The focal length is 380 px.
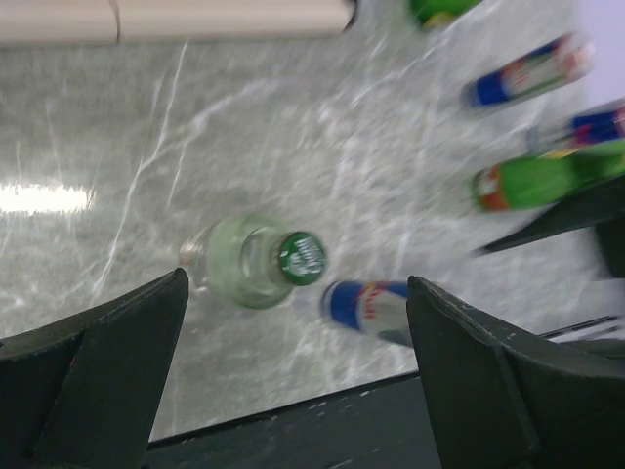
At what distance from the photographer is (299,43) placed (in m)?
0.396

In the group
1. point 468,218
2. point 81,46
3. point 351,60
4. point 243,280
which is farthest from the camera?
point 468,218

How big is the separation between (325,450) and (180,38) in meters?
0.404

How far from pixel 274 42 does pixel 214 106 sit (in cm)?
9.9

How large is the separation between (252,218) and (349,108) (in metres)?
0.247

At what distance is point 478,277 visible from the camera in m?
0.510

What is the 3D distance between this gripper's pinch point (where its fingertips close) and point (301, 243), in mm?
40

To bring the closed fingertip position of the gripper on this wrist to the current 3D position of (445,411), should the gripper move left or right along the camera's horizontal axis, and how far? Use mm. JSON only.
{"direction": "right", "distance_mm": 44}

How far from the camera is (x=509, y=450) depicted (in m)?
0.073

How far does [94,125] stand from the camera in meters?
0.295

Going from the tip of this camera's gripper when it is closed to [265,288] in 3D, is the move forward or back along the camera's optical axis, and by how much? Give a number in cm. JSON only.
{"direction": "forward", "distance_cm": 6.3}

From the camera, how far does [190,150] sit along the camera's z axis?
1.089 ft

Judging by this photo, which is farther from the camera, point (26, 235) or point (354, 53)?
point (354, 53)

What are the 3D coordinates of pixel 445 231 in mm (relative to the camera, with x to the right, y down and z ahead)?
(171, -8, 485)

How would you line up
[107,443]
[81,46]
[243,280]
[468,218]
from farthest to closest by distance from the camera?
[468,218] > [81,46] > [243,280] > [107,443]

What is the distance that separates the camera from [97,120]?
0.974 feet

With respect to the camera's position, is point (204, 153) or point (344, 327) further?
point (344, 327)

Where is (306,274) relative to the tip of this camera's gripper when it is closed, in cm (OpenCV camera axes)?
(0.3, 0.0, 3.8)

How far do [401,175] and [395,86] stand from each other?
0.109 metres

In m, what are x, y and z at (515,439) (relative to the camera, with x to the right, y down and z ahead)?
(0.038, 0.038, 0.070)

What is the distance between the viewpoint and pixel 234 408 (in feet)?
1.097

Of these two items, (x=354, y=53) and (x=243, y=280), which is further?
(x=354, y=53)

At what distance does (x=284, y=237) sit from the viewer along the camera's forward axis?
0.188m

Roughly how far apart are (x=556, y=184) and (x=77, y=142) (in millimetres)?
480

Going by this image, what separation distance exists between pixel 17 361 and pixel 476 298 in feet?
1.707

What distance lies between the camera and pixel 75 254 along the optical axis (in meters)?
0.283

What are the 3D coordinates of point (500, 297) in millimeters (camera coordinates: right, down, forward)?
(265, 85, 532)
